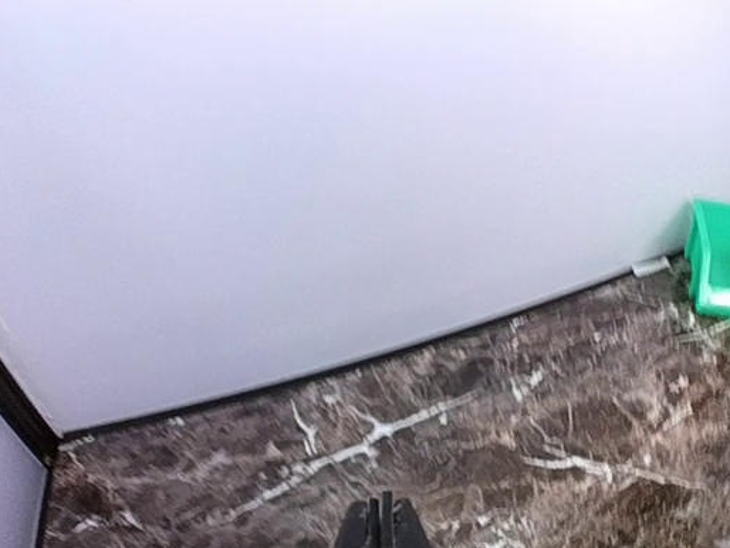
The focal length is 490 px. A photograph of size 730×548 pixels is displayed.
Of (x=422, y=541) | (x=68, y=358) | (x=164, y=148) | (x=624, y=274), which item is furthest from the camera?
(x=624, y=274)

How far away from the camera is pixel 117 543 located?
354 mm

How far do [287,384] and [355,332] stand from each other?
0.09 meters

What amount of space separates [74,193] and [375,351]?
358 mm

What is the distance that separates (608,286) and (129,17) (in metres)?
0.59

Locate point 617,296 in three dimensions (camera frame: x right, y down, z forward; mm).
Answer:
(307, 28, 541)

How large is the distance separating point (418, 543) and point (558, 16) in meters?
0.47

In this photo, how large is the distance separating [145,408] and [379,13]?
1.563 ft

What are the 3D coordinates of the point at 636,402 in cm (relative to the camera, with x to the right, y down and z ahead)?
(26.2, 12.6, 41.0)

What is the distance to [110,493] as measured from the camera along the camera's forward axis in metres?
0.40

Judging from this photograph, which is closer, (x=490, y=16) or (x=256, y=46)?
(x=256, y=46)

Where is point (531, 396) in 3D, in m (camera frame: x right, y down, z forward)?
(0.160, 0.119, 0.442)

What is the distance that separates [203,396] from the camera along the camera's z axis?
0.52 metres

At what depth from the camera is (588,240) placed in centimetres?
55.9

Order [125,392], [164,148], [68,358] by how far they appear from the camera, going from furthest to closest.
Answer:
[125,392], [68,358], [164,148]

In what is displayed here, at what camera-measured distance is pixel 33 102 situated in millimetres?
317

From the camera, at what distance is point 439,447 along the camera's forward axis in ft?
1.35

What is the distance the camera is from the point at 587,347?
481 mm

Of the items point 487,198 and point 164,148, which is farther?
point 487,198

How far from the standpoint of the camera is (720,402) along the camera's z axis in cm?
38.1

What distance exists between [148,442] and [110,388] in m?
0.08

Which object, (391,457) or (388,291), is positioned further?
(388,291)

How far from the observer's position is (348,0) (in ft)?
1.15
